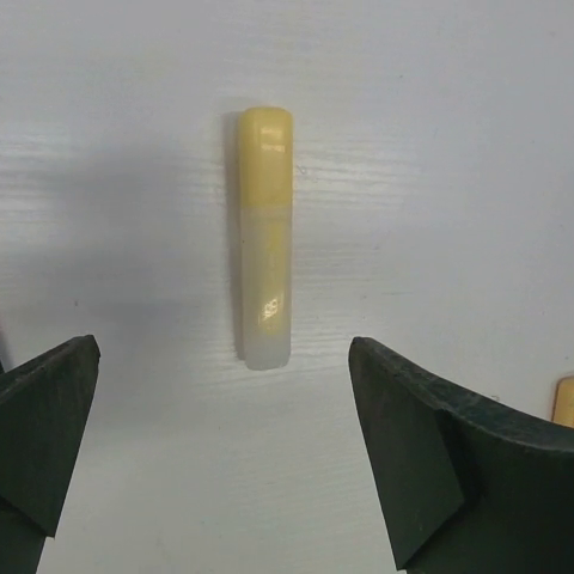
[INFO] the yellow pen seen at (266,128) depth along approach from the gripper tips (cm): 9.3
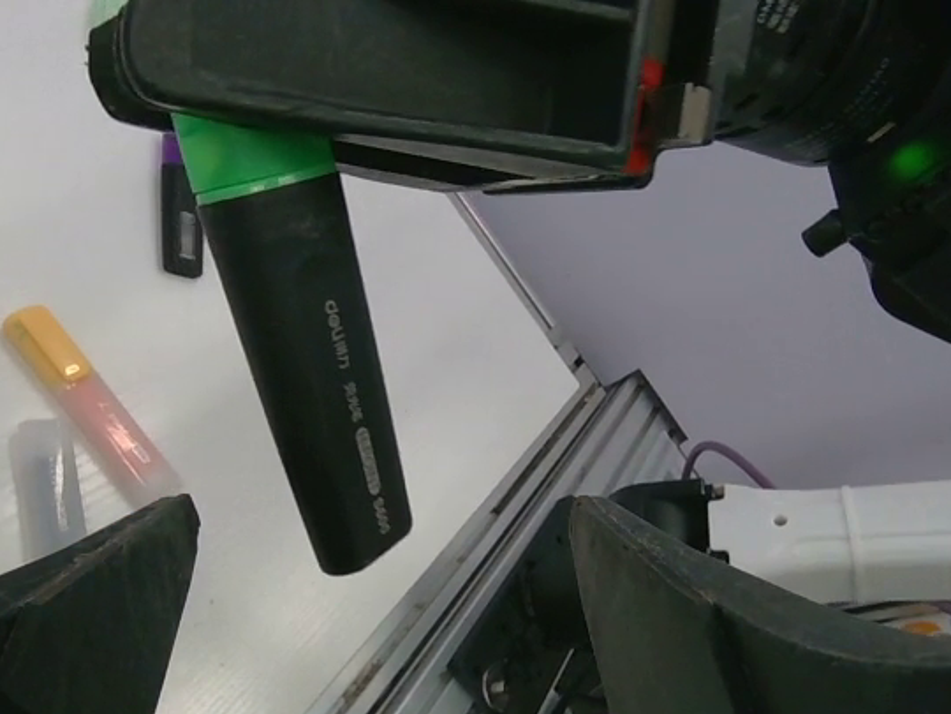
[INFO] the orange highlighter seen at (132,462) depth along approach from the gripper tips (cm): 12.3
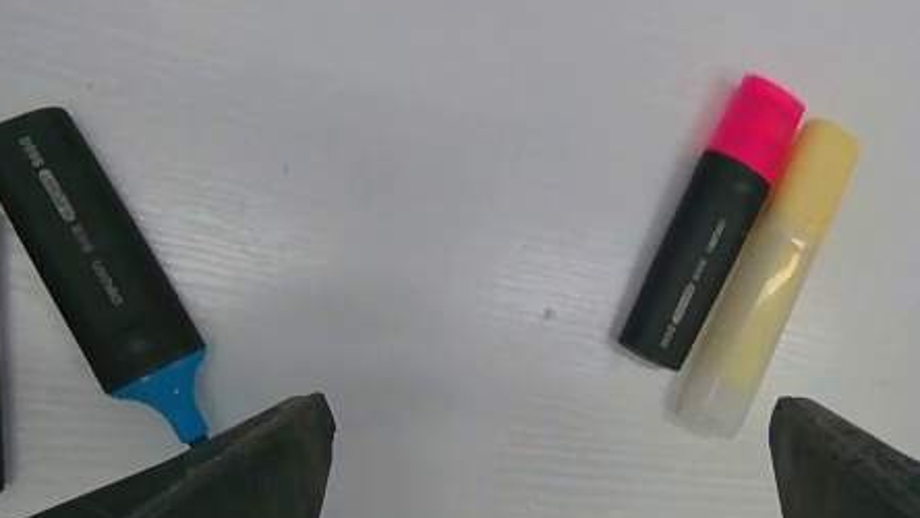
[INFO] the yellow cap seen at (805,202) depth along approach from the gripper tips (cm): 12.8
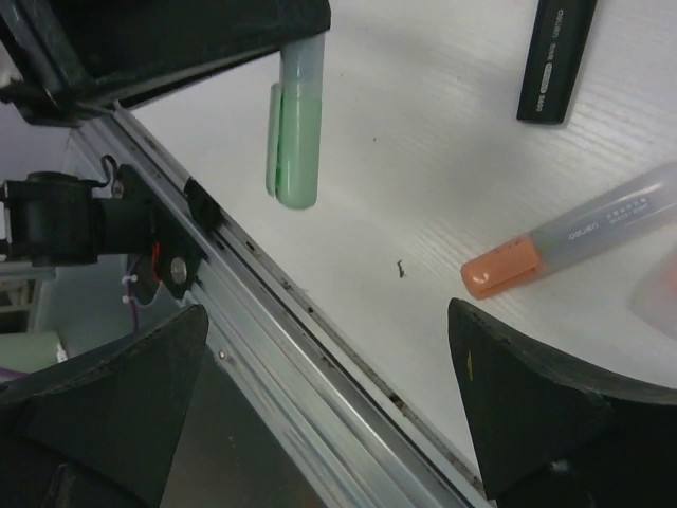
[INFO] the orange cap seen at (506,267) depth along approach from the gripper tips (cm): 5.6
